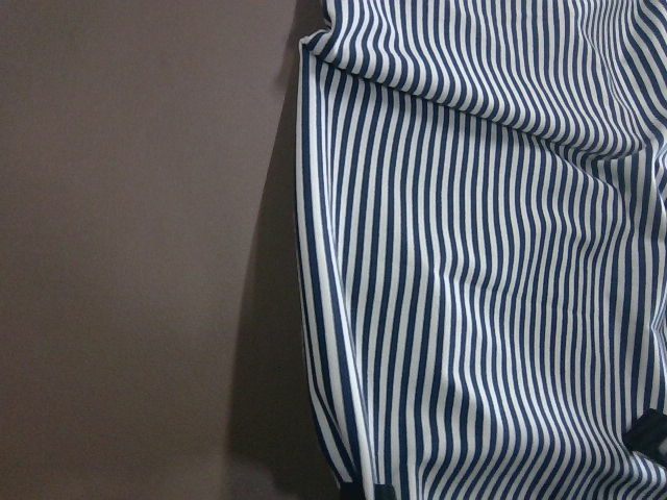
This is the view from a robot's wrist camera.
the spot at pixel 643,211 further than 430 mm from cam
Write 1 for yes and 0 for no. 0
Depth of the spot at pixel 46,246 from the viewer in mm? about 169 mm
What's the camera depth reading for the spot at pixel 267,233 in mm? about 196 mm
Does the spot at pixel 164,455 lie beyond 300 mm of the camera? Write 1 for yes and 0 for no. 0
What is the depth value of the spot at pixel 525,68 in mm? about 255 mm
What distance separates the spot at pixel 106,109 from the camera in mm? about 184 mm
